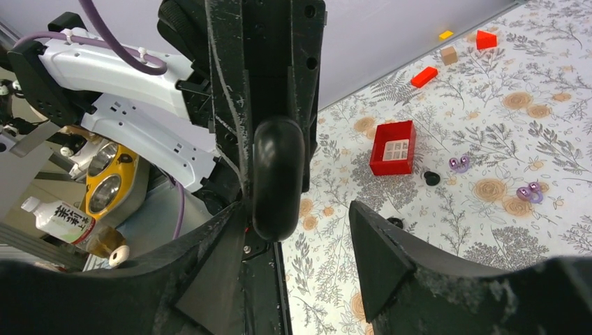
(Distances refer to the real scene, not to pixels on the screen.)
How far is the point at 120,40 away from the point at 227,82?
24.47 inches

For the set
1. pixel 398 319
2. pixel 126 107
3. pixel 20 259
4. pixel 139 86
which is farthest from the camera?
pixel 20 259

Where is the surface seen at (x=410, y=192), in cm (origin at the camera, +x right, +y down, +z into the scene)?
(17.8, 3.5, 48.2)

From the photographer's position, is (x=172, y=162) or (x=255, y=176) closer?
(x=255, y=176)

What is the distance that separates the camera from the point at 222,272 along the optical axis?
0.104 metres

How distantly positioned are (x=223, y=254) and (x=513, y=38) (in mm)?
715

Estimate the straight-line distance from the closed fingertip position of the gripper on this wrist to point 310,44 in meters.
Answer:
0.104

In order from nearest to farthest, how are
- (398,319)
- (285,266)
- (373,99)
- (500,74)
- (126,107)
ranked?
1. (398,319)
2. (126,107)
3. (285,266)
4. (500,74)
5. (373,99)

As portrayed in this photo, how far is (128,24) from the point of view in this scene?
0.624 meters

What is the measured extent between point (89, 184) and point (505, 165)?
1121 millimetres

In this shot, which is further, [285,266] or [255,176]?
[285,266]

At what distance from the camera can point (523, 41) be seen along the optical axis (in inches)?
22.29

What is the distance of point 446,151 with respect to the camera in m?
0.497

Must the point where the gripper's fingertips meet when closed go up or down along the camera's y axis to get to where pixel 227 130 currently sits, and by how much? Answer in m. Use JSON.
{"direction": "up", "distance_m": 0.045}

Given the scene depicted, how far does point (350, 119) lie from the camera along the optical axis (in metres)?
0.669

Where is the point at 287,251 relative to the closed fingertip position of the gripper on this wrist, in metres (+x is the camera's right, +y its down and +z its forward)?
(-0.018, 0.122, 0.377)

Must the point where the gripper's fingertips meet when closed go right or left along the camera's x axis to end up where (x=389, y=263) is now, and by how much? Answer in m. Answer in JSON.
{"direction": "right", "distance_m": 0.026}

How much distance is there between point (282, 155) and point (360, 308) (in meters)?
0.347

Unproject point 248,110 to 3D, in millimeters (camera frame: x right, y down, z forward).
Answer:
(-29, -34, 171)

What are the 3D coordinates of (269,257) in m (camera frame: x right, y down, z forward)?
(-0.053, 0.152, 0.534)

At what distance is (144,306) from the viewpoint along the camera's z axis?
5.4cm

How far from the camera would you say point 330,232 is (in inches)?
20.01

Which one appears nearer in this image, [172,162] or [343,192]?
[172,162]

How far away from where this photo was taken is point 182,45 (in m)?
0.281

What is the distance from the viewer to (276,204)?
0.469 ft

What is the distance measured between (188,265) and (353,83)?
2.545ft

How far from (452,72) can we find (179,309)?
675 millimetres
